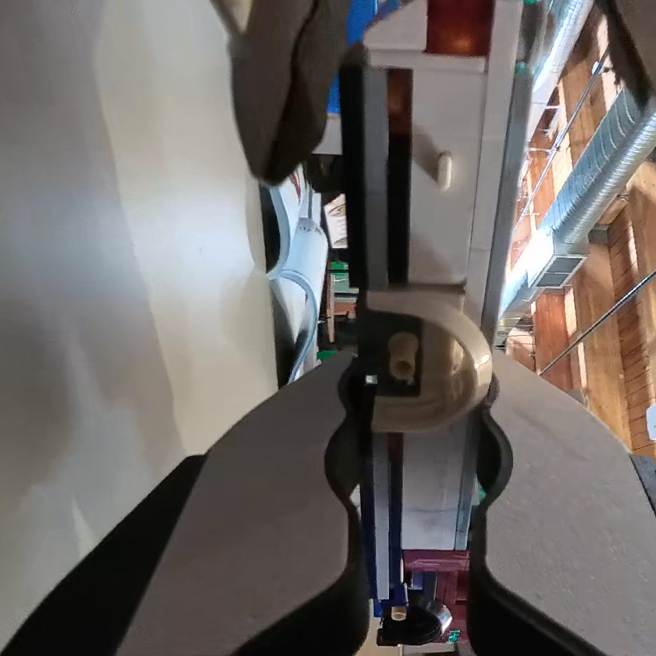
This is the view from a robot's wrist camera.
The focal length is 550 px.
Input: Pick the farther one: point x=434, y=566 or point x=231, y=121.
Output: point x=231, y=121
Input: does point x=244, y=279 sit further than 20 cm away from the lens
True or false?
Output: True.
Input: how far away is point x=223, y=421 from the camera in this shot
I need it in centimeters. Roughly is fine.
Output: Point x=223, y=421 sits about 27 cm away.
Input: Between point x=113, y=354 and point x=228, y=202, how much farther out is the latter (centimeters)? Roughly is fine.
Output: 13 cm, approximately.
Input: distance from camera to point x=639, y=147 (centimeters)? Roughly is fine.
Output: It's about 338 cm away.
